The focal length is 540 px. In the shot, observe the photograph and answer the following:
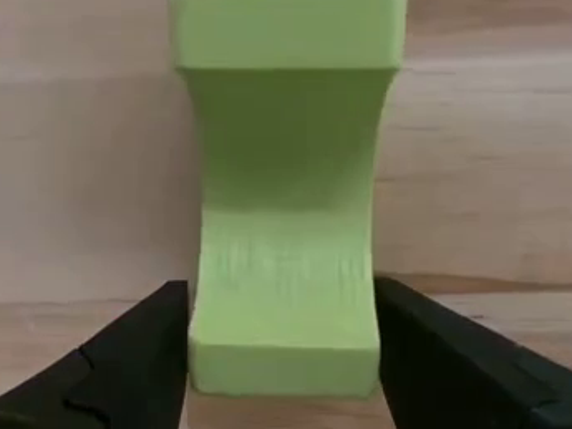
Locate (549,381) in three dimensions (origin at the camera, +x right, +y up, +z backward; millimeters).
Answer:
(32, -20, -69)

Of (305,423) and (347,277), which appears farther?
(305,423)

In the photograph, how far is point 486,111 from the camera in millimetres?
100

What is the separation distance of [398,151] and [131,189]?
51mm

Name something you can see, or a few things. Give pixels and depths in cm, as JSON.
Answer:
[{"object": "green block", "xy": [287, 241], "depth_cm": 9.0}]

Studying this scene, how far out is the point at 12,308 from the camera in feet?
0.368

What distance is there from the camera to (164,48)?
0.309 feet

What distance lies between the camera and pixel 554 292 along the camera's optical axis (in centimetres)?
11.3

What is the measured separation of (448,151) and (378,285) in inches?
1.11

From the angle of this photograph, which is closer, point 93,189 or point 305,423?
point 93,189

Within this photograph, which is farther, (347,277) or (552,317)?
(552,317)

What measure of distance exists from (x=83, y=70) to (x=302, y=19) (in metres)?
0.046

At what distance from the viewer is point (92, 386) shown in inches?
2.43

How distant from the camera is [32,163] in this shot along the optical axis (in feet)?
0.332

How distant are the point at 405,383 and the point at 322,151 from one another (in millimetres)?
42

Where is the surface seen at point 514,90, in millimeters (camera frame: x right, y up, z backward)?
(40, 22, -98)

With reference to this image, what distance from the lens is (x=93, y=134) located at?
9.9 centimetres

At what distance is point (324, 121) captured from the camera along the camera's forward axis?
0.081 metres
